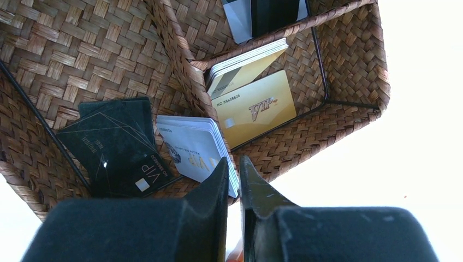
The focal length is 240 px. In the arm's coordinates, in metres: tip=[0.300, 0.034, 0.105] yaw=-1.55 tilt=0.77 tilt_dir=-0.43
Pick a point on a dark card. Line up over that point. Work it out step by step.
Dark card: pixel (137, 105)
Spot straight below the gripper: (229, 157)
Offset right in the picture ≈ -0.054 m
Offset up in the picture ≈ 0.030 m
Picture right, in the arm's axes = (cos(yaw), sin(yaw)) = (cos(-1.55), sin(-1.55)) = (0.021, -1.000)
Picture up, in the arm's axes = (-sin(yaw), cos(yaw)) = (1.000, 0.021)
Move = offset right × picture right + offset up × picture up = -0.054 × (0.021, -1.000) + 0.030 × (1.000, 0.021) = (0.029, 0.055) m
New position = tip + move = (0.300, 0.034) + (0.029, 0.055) = (0.329, 0.089) m
Distance to move = √(0.029² + 0.055²) = 0.062 m
Lined up before the move (within 0.02 m)? 0.062 ≥ 0.02, so no
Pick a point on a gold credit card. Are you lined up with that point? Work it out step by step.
Gold credit card: pixel (254, 108)
Spot straight below the gripper: (229, 157)
Offset right in the picture ≈ 0.058 m
Offset up in the picture ≈ 0.023 m
Picture right, in the arm's axes = (cos(yaw), sin(yaw)) = (cos(-1.55), sin(-1.55)) = (0.021, -1.000)
Picture up, in the arm's axes = (-sin(yaw), cos(yaw)) = (1.000, 0.021)
Move = offset right × picture right + offset up × picture up = 0.058 × (0.021, -1.000) + 0.023 × (1.000, 0.021) = (0.024, -0.058) m
New position = tip + move = (0.300, 0.034) + (0.024, -0.058) = (0.324, -0.024) m
Distance to move = √(0.024² + (-0.058)²) = 0.063 m
Lined up (within 0.02 m)? 0.063 ≥ 0.02, so no
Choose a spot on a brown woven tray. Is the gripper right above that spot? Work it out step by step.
Brown woven tray: pixel (87, 52)
Spot straight below the gripper: (229, 157)
Offset right in the picture ≈ -0.089 m
Offset up in the picture ≈ 0.073 m
Picture right, in the arm's axes = (cos(yaw), sin(yaw)) = (cos(-1.55), sin(-1.55)) = (0.021, -1.000)
Picture up, in the arm's axes = (-sin(yaw), cos(yaw)) = (1.000, 0.021)
Move = offset right × picture right + offset up × picture up = -0.089 × (0.021, -1.000) + 0.073 × (1.000, 0.021) = (0.071, 0.091) m
New position = tip + move = (0.300, 0.034) + (0.071, 0.091) = (0.371, 0.125) m
Distance to move = √(0.071² + 0.091²) = 0.115 m
Lined up (within 0.02 m)? 0.115 ≥ 0.02, so no
